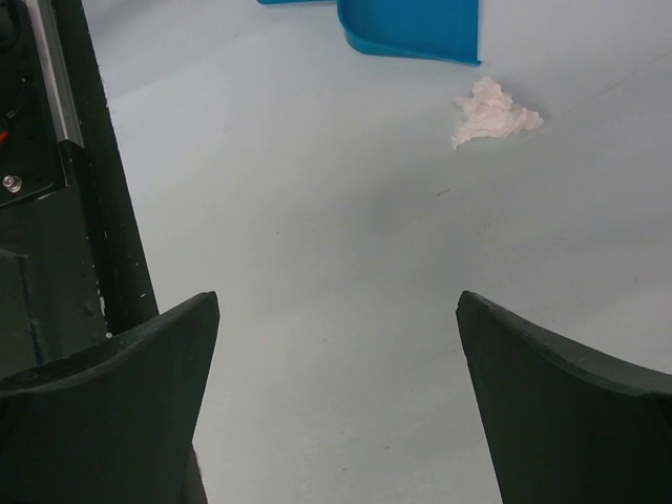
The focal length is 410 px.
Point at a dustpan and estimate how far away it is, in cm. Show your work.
Location: (415, 26)
Edges: (344, 33), (478, 33)
Size in the image = 478 − 344 = 134 px
Actual size ≈ 10.8 cm
Depth = focal length × actual size / size in the image = 410 × 10.8 / 134 = 33.0 cm
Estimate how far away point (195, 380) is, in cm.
12.6
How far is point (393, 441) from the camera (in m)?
0.28
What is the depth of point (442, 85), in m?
0.32
